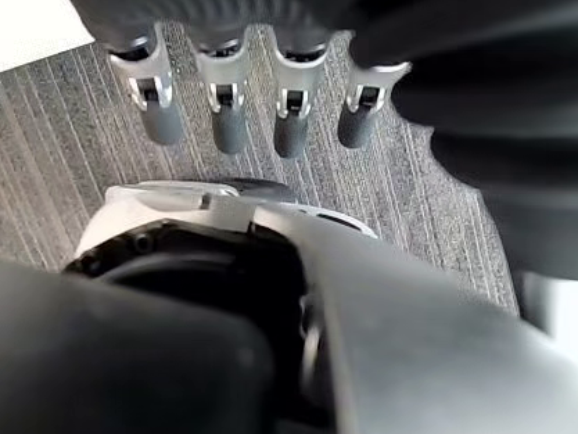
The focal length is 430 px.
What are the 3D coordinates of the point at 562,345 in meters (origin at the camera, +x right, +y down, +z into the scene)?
(0.041, 0.019, 0.064)

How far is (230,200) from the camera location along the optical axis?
0.449 feet

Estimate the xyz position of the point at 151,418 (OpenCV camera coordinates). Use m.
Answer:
(-0.012, 0.018, 0.038)

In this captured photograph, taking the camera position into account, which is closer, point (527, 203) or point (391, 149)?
point (527, 203)

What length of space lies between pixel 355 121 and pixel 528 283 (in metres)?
0.153

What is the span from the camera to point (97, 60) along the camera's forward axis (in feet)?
1.963

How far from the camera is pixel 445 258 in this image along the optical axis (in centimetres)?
64.0

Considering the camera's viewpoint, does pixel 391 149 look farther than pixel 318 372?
Yes

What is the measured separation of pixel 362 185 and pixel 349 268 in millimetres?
576

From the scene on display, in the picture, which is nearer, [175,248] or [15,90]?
[175,248]

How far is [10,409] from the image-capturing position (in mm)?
34

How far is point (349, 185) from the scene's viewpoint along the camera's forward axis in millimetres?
631

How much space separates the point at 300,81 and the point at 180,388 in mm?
141

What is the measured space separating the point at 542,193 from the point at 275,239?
49mm

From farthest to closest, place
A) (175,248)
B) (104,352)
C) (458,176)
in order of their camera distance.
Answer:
(175,248) > (458,176) > (104,352)

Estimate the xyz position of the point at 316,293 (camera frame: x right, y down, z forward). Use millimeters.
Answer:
(4, 11, 60)

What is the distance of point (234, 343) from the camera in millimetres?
48

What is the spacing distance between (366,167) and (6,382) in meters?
0.611

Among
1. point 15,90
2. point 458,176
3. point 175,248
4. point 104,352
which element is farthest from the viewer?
point 15,90

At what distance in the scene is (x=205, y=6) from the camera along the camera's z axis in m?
0.068

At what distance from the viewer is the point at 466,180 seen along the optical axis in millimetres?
61

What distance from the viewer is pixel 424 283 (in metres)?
0.065

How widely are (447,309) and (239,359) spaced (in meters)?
0.032
